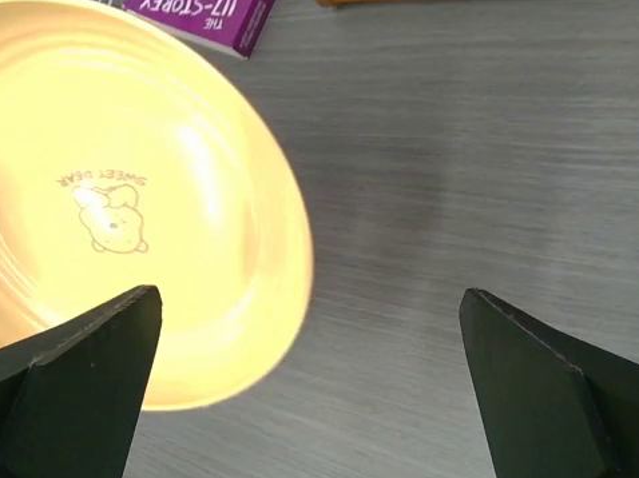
Between the spot at [88, 124] and the spot at [411, 362], the one lying at greater depth is the spot at [411, 362].
Between the spot at [264, 426] and the spot at [567, 148], the one lying at greater depth is the spot at [264, 426].
Between the spot at [178, 95] and the spot at [369, 168], the one lying at greater depth is the spot at [369, 168].
The spot at [346, 443] lies at roughly 341 millimeters from the camera.
From the spot at [264, 426] to the spot at [178, 95] it is 255 millimeters.
